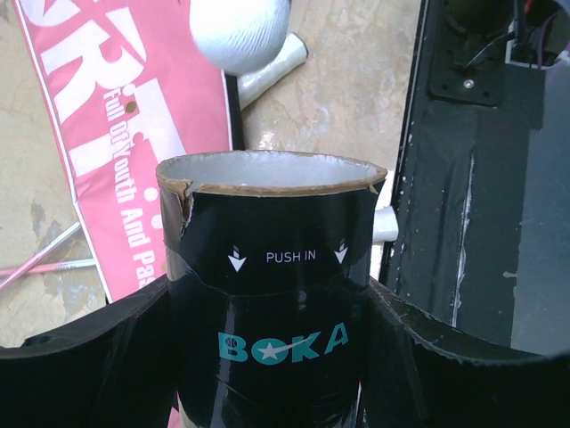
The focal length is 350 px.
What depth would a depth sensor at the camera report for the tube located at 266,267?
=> 80 millimetres
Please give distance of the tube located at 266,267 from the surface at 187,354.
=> 42 millimetres
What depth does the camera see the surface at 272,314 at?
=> 84 millimetres
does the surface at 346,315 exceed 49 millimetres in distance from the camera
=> yes
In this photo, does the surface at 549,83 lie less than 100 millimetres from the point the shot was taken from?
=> no
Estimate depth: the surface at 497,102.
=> 336 millimetres
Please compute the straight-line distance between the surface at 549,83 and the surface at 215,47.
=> 385 millimetres
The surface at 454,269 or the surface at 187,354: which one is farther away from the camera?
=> the surface at 454,269
